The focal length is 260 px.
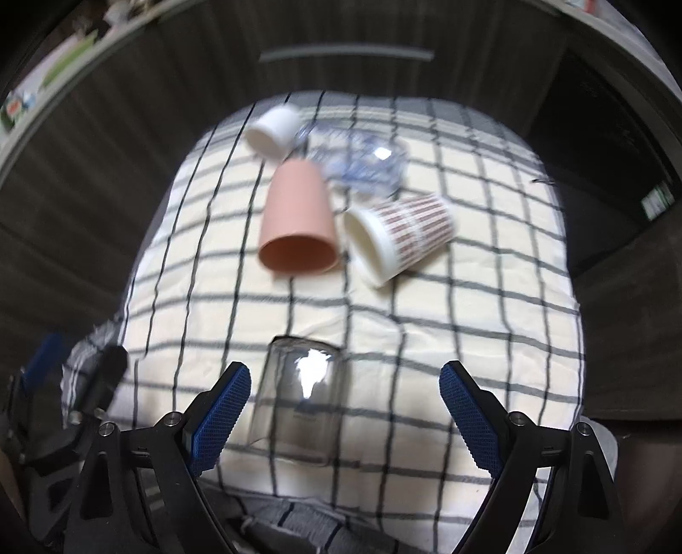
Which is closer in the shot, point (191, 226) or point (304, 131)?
point (304, 131)

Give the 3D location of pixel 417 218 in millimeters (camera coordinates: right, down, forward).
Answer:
(61, -62, 209)

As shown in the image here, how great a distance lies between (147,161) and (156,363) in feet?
2.930

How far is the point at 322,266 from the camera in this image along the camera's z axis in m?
0.252

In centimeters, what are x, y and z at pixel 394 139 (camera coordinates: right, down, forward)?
(6.9, -21.3, 31.6)

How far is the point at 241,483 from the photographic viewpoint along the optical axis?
0.643 feet

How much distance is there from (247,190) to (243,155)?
7.7 cm

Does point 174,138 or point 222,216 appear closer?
point 222,216

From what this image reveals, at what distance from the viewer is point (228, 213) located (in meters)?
0.293

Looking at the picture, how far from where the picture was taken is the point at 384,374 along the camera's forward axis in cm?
22.6

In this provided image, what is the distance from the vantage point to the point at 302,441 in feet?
0.688

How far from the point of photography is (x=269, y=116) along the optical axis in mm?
262

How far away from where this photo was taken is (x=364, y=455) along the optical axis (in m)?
0.203

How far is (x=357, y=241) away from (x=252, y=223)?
13.5 centimetres

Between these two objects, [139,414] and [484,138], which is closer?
[139,414]

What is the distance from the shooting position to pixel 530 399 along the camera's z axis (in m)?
0.203

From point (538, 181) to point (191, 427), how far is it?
45.3 centimetres

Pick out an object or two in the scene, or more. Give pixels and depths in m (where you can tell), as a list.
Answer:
- plaid paper cup (400,238): 0.202 m
- clear glass (298,396)
- clear printed cup (362,164)
- checked cloth (469,298): 0.243 m
- pink cup (298,222): 0.201 m
- white cup (273,129): 0.258 m
